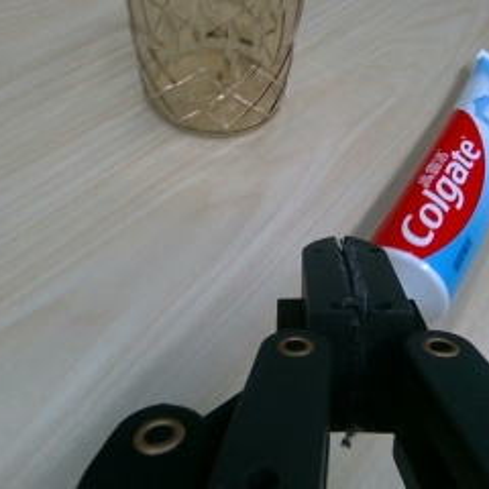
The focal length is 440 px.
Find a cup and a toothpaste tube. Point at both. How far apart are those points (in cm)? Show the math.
Cup: pixel (212, 45), depth: about 17.6 cm
Toothpaste tube: pixel (432, 231), depth: about 15.8 cm
Difference in the image plane: about 11.1 cm
Depth difference = 17.6 - 15.8 = 1.8 cm
Straight-line distance = sqrt(difference in the image plane^2 + depth difference^2) = sqrt(11.1^2 + 1.8^2) = 11.2 cm
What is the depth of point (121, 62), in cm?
23.3
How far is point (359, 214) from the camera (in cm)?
20.3
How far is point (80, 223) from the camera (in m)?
0.179
